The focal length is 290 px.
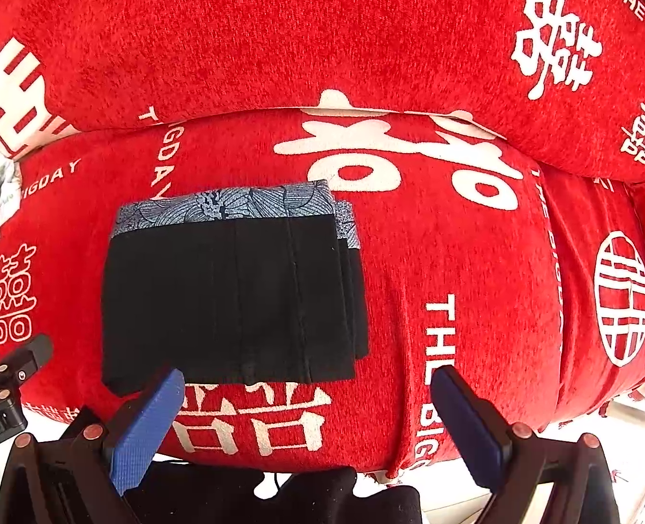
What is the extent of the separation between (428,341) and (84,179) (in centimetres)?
58.6

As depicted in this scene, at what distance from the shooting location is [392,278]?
13.34 inches

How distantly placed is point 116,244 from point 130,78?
23.3 centimetres

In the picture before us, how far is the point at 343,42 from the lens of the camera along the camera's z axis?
26.9 cm

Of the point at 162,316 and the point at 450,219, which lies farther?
the point at 450,219

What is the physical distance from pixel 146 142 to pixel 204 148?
4.64 inches

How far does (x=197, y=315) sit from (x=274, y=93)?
29.1cm

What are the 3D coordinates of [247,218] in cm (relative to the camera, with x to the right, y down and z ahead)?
(-7.4, -4.3, 28.2)

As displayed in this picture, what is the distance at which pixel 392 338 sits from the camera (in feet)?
1.066

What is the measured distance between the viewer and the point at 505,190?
15.40 inches

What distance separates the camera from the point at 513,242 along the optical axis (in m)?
0.370

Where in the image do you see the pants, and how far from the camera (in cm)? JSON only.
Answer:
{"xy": [228, 293], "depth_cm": 26.7}

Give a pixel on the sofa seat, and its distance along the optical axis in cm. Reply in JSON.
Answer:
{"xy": [481, 293], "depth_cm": 34.5}

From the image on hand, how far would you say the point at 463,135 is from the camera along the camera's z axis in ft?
1.358

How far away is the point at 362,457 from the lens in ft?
1.037

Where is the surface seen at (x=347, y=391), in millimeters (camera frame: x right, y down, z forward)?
(30, 147, 314)

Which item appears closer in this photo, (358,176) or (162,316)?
(162,316)

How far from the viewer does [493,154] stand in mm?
408
